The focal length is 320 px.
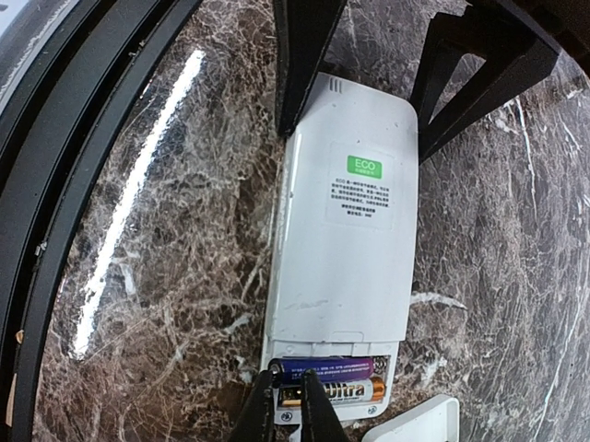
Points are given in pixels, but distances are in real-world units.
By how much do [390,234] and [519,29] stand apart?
92 mm

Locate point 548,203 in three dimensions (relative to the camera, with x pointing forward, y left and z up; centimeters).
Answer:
(18.1, -19.6, 1.4)

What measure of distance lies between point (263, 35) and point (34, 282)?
143mm

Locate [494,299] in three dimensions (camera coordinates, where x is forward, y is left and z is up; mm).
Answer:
(152, -120, -45)

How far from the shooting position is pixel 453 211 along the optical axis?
0.15m

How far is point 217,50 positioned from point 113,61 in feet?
0.15

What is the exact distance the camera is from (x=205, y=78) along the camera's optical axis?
4.69 inches

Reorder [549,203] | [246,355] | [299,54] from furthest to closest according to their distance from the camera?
[549,203]
[246,355]
[299,54]

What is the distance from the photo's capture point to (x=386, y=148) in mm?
118

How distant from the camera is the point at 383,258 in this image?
112 millimetres

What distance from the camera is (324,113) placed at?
0.11 m

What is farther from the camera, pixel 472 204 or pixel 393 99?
pixel 472 204

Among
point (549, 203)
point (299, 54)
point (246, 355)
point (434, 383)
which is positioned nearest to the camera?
point (299, 54)

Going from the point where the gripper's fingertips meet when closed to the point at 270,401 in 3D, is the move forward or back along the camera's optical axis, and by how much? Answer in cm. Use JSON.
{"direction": "back", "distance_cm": 2.0}

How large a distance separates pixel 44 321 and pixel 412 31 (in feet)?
0.78

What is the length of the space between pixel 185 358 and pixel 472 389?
15.5cm

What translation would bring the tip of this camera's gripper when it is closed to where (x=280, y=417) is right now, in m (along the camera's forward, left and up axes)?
(0.006, 0.002, -0.019)

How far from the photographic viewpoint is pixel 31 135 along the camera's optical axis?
96 millimetres

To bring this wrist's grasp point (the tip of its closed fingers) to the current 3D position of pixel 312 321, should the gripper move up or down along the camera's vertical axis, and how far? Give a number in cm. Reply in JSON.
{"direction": "up", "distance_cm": 1.8}

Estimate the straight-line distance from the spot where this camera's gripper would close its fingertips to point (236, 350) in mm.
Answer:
26

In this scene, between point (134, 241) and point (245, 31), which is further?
point (245, 31)

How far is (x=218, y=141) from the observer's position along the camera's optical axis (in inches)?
4.65

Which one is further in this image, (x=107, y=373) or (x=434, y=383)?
(x=434, y=383)

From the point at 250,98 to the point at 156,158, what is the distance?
45 mm

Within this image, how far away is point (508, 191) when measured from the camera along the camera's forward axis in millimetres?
165

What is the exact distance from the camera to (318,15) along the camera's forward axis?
0.241 feet

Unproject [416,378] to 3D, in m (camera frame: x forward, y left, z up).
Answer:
(0.131, -0.063, -0.076)
